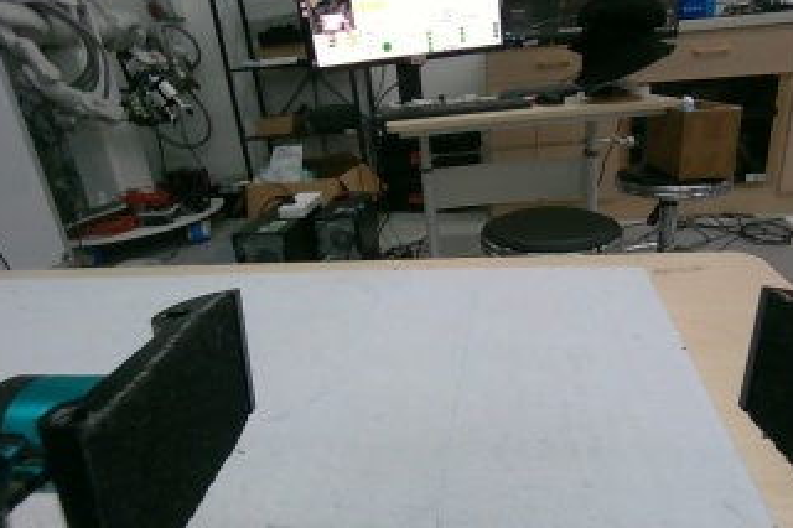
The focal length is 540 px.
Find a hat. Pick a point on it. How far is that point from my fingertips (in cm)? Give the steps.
Where the fingertips would meet: at (480, 320), depth ≈ 11.2 cm
Hat: at (618, 48), depth ≈ 146.6 cm
Forward = object depth - fingertip depth = 146.6 - 11.2 = 135.4 cm
Right of the fingertips ≈ 48.3 cm
Down from the fingertips ≈ -66.5 cm
Straight-line distance = √(forward² + right² + down²) = √(135.4² + 48.3² + (-66.5)²) = 158.4 cm
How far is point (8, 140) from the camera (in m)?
2.038
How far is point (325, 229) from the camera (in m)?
1.838
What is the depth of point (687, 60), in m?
2.363
